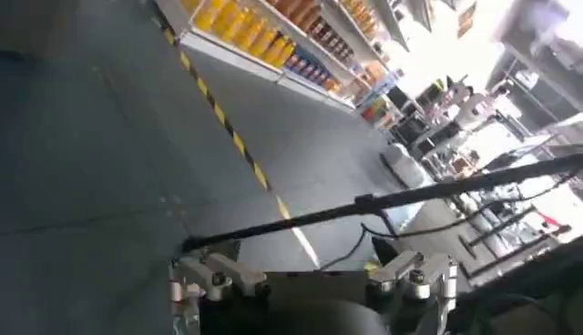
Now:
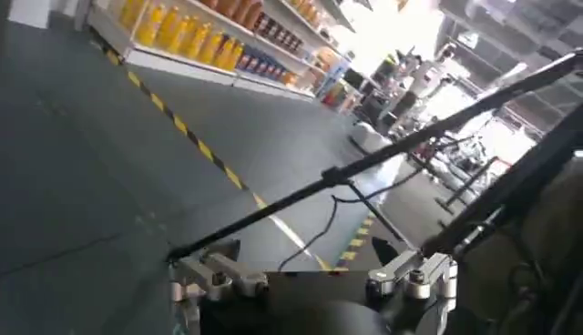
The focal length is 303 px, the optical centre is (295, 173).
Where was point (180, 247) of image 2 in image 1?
[196, 237]
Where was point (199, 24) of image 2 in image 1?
[257, 17]
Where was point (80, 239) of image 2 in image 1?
[103, 210]
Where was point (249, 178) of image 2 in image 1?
[274, 179]
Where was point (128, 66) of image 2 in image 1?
[182, 48]
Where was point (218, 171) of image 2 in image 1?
[246, 167]
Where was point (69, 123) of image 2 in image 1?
[117, 93]
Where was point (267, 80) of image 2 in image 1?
[310, 83]
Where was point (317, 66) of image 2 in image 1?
[363, 79]
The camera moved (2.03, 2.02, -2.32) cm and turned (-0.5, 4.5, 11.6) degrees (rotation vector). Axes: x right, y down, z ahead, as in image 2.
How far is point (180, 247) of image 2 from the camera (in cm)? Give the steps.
Same point in image 1: (196, 237)
Lens distortion: small
Corrected for the turn = (196, 237) rotated by (0.5, -4.5, -11.6) degrees = (185, 257)
Shift in y = 257 - 247 = 10 px
Pixels from centre = 257 - 173 = 84 px
Depth = (focal length * move down - pixels from centre * move ahead) / shift = (303 * 2.02 - 84 * (-2.32)) / 10 = (612.06 - (-194.88)) / 10 = 806.94 / 10 = 80.7 cm
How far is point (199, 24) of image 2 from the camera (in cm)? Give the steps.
Same point in image 1: (257, 17)
Lens distortion: small
Corrected for the turn = (257, 17) rotated by (0.5, -4.5, -11.6) degrees = (201, 24)
Shift in x = 201 - 199 = 2 px, too small to triangulate
Depth by eye ~ 182.9 cm
